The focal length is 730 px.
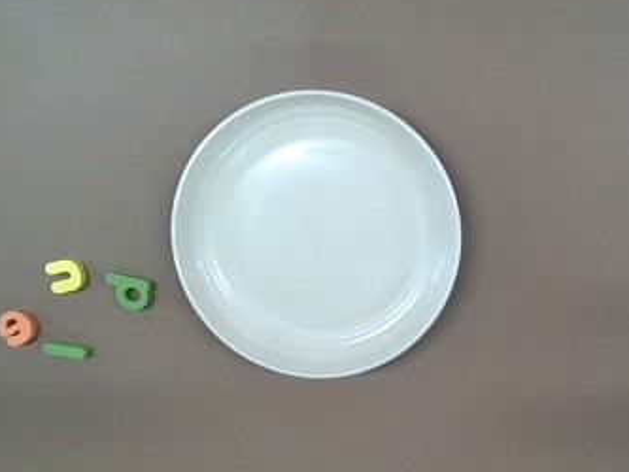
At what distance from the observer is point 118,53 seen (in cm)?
53.7

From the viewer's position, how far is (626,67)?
483mm

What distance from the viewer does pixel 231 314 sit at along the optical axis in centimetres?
53.5

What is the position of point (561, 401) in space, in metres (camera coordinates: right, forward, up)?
(0.184, 0.517, -0.123)

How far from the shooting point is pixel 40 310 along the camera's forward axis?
0.572 m

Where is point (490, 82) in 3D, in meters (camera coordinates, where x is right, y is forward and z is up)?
(0.120, 0.499, 0.105)

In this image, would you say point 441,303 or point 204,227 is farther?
point 204,227

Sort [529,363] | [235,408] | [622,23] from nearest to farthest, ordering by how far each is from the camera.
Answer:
[622,23], [529,363], [235,408]

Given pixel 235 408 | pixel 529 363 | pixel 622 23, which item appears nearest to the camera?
pixel 622 23

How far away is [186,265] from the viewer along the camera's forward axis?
1.726 feet

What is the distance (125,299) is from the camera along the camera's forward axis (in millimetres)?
555

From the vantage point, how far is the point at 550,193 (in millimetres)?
501

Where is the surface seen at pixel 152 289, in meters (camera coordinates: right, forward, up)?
(-0.116, 0.554, -0.041)

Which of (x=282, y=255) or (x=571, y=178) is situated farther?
(x=282, y=255)

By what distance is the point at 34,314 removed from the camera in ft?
1.882

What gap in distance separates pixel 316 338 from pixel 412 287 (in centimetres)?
8.0

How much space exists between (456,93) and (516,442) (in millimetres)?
260

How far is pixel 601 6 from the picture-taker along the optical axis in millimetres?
481

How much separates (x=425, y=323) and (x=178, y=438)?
21.6cm

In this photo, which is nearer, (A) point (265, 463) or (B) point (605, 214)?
(B) point (605, 214)

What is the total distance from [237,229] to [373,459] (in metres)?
0.201

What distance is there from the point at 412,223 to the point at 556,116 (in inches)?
4.86

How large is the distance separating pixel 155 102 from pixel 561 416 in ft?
1.210
